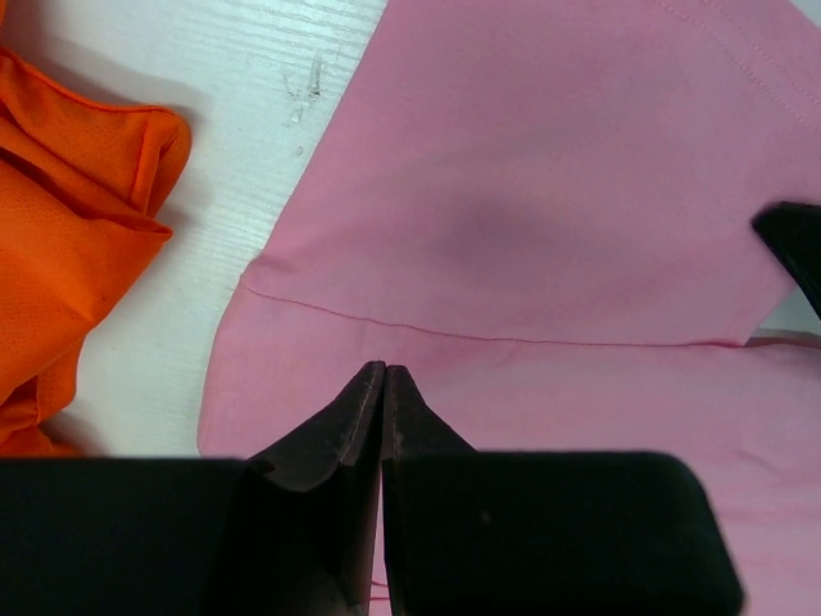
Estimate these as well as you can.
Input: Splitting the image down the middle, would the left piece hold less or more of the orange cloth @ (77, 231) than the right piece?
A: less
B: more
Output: B
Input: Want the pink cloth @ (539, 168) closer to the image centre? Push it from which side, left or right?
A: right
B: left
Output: A
